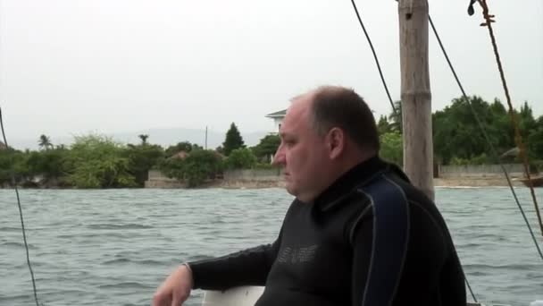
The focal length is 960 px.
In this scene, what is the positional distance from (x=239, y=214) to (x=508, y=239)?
12882 mm

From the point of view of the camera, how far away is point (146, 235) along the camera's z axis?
2070 centimetres

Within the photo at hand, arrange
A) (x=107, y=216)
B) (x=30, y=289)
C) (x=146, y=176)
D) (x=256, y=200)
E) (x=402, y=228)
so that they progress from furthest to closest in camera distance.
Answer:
(x=146, y=176), (x=256, y=200), (x=107, y=216), (x=30, y=289), (x=402, y=228)

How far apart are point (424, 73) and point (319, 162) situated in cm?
163

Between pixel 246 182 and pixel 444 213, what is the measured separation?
143 feet

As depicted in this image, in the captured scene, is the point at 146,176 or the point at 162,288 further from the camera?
the point at 146,176

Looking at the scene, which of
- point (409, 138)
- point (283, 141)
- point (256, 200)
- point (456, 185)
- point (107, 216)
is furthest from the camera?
point (456, 185)

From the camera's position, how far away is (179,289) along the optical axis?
2.26m

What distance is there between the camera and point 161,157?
75.8 metres

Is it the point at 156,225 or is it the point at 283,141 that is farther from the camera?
the point at 156,225

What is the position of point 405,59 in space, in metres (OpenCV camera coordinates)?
(0.49, -0.34, 3.52)

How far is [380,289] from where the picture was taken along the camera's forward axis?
1719 mm

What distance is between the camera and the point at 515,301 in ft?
26.5

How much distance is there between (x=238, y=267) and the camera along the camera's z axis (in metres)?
2.31

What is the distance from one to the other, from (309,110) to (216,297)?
63 cm

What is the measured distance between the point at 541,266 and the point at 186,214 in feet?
64.7

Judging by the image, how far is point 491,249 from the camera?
14867 mm

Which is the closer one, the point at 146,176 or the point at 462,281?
the point at 462,281

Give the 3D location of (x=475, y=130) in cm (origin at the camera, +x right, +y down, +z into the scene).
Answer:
(1242, -139, 5853)

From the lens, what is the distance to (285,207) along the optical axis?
30.6 m

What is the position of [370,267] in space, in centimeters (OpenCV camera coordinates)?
(18, 20, 173)

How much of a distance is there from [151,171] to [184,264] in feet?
243

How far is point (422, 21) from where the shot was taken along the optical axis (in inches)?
137
